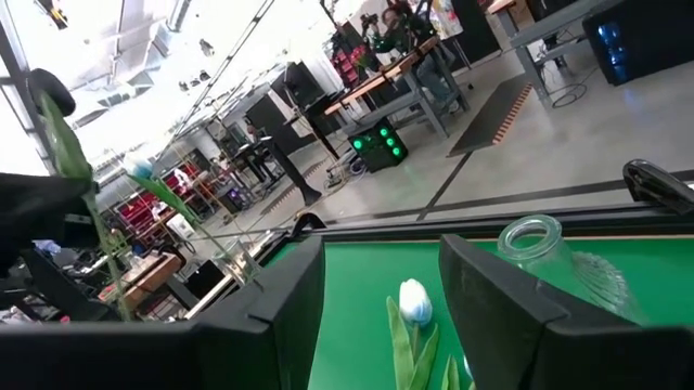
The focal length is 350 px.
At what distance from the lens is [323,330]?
44.3 centimetres

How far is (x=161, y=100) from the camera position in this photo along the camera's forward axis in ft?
16.172

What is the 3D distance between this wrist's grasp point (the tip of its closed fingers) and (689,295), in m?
0.248

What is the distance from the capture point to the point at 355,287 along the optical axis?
48.5cm

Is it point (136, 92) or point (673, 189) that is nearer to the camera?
point (673, 189)

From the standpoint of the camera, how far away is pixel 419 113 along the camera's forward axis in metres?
3.985

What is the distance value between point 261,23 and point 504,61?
3447 mm

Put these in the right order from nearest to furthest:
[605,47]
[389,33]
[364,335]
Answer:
[364,335], [605,47], [389,33]

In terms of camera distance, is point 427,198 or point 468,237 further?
point 427,198

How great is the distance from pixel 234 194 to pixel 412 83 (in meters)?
3.246

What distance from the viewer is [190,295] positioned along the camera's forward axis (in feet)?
7.102

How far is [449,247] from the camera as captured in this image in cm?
9.6

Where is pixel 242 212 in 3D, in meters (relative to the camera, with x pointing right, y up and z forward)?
(-1.666, -0.303, 5.648)

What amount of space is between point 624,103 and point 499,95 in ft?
5.334

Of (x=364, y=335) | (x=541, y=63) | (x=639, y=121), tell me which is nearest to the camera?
(x=364, y=335)

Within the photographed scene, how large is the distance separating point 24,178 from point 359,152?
151.14 inches

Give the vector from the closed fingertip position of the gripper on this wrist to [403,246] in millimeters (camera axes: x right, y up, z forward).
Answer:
(72, -56, 392)

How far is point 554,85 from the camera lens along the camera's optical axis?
2962mm

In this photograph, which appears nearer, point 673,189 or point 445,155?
point 673,189

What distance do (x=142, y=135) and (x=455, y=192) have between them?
4.428 meters

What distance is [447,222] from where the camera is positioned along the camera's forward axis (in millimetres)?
455

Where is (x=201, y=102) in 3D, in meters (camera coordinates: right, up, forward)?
(-2.111, 1.340, 5.097)

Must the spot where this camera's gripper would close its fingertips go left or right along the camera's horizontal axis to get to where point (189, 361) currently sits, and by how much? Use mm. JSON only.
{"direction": "left", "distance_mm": 26}

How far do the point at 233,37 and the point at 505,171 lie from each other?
4.394m

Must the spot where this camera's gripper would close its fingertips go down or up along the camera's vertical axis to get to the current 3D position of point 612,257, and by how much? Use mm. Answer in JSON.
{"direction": "down", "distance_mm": 33}

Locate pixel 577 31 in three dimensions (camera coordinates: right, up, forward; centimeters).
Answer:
(169.0, 118.3, 252.7)

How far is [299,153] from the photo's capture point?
5.751 metres
